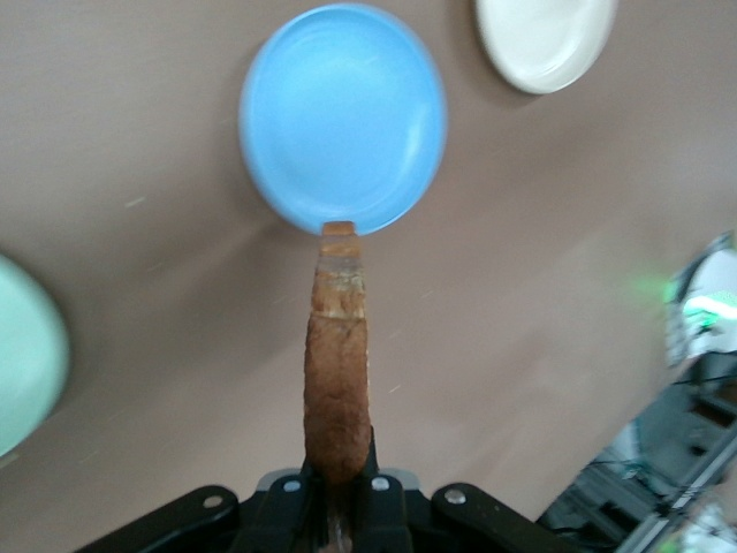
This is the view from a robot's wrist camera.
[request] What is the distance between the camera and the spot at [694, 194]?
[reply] 28.7 inches
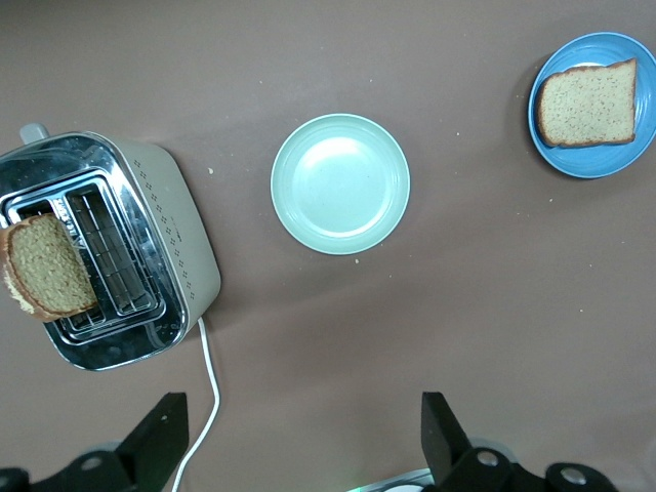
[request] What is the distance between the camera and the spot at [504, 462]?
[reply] 4.0 inches
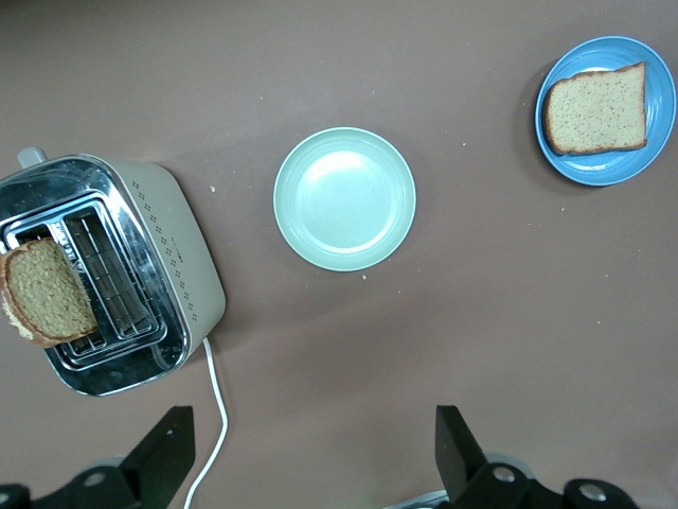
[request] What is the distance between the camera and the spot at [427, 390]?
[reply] 25.6 inches
